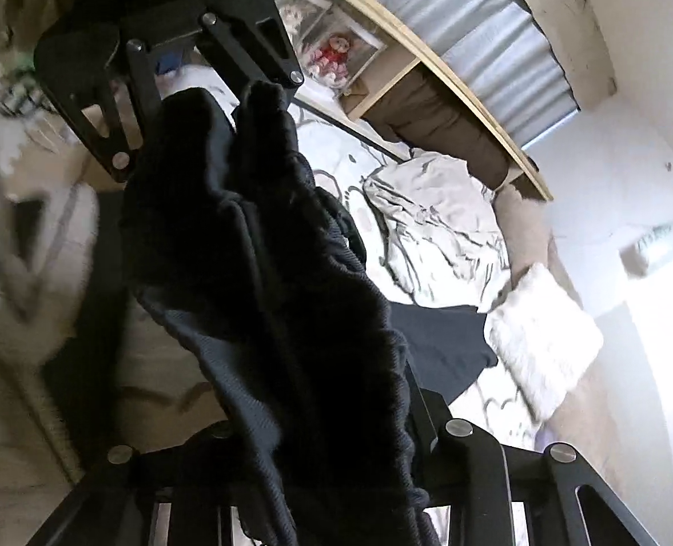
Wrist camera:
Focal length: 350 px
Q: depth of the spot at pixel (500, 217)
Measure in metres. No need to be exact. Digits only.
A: 1.18
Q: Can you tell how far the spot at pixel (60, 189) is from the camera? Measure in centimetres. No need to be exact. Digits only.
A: 32
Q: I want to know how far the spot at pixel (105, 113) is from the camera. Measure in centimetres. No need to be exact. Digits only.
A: 9
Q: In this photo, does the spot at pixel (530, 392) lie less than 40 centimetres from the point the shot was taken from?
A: no
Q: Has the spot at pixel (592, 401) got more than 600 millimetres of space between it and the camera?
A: yes
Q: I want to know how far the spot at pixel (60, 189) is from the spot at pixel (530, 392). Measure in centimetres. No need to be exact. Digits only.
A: 114
